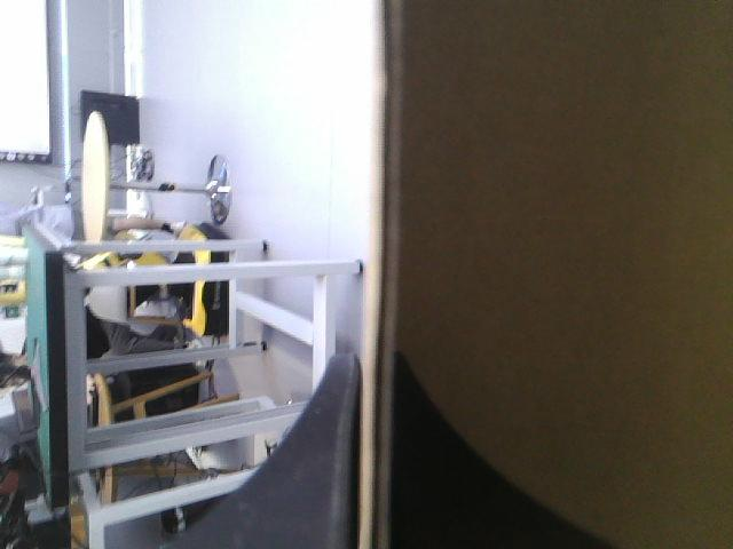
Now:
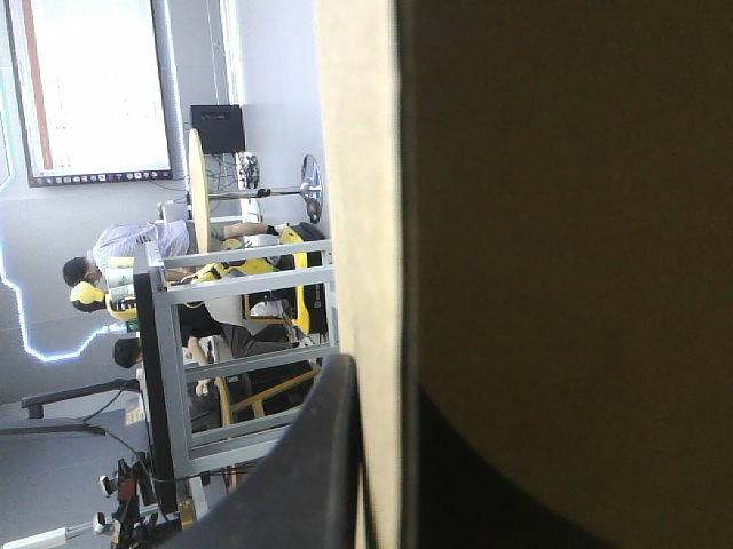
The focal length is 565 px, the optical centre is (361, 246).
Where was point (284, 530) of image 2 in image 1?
on the gripper
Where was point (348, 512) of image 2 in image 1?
on the gripper
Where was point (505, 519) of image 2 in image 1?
on the gripper
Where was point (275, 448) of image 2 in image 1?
on the gripper
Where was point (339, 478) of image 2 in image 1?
on the gripper
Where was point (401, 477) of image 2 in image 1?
on the gripper
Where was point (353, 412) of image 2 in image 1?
on the gripper
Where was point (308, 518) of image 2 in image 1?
on the gripper
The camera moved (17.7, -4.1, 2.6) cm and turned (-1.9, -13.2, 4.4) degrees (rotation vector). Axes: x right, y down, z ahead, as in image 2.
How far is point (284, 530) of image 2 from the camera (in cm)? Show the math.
In image 1: it moves with the camera, so can't triangulate
Depth ≈ 6.1 cm
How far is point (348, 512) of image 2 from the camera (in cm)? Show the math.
In image 1: it moves with the camera, so can't triangulate
Depth ≈ 6.9 cm
